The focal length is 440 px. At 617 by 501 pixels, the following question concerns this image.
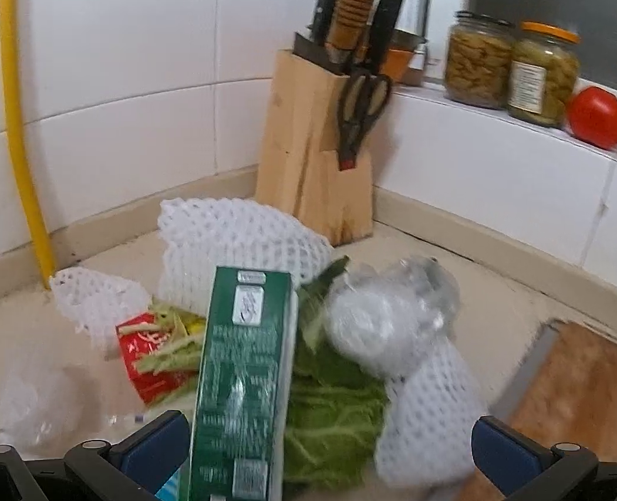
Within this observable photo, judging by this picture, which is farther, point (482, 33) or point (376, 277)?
point (482, 33)

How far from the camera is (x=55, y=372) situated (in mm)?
301

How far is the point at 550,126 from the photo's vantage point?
428mm

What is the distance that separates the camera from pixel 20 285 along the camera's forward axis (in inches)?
16.24

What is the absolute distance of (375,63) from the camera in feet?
1.419

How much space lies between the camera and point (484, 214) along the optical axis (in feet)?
1.587

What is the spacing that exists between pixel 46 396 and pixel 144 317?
93mm

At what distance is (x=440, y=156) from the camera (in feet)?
1.659

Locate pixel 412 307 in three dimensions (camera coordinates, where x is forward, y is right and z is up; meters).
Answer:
(0.257, 0.062, -0.034)

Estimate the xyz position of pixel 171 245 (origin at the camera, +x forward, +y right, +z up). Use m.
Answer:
(0.279, -0.090, 0.005)

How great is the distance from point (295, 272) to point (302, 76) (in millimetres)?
263

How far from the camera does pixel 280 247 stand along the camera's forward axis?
0.287 meters

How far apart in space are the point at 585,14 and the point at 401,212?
1.232ft

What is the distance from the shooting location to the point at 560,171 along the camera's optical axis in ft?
1.325

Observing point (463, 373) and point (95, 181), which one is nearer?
point (463, 373)

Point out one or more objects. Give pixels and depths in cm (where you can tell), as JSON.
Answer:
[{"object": "green carton", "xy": [240, 396], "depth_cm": 18.7}, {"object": "crumpled clear bag", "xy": [36, 402]}, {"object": "tomato", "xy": [596, 115], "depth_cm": 37.2}, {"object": "red box", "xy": [147, 355], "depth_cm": 26.0}, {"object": "knife block", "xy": [317, 151], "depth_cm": 46.6}]

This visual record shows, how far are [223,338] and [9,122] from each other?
14.03 inches

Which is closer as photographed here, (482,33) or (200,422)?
(200,422)
